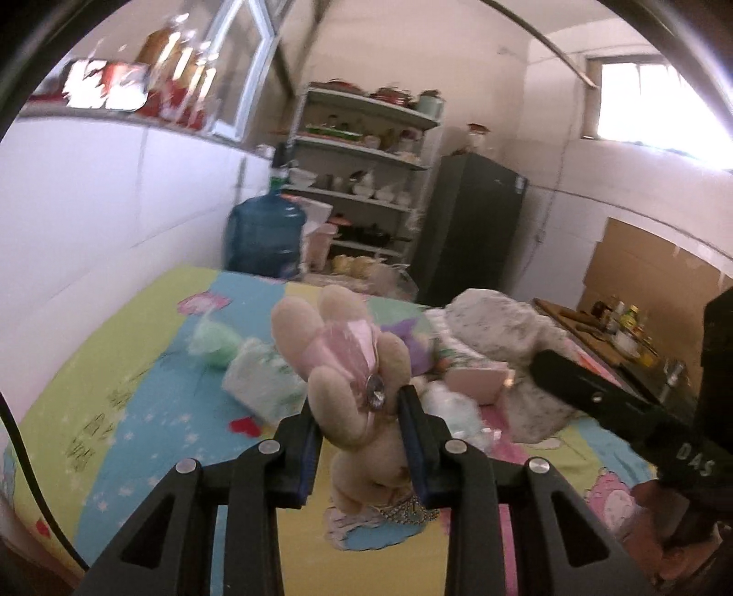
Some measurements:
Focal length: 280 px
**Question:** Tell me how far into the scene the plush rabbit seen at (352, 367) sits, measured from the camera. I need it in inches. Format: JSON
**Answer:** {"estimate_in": 4.1}

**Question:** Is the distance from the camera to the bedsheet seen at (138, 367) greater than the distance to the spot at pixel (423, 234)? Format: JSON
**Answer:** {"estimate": false}

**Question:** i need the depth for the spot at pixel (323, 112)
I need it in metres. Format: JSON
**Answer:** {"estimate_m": 1.728}

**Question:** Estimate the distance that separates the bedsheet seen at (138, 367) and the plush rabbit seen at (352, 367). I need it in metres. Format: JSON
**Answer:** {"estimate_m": 0.259}

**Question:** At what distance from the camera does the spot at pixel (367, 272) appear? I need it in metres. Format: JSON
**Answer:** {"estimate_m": 1.256}

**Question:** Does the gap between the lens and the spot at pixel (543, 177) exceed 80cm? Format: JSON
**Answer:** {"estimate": true}

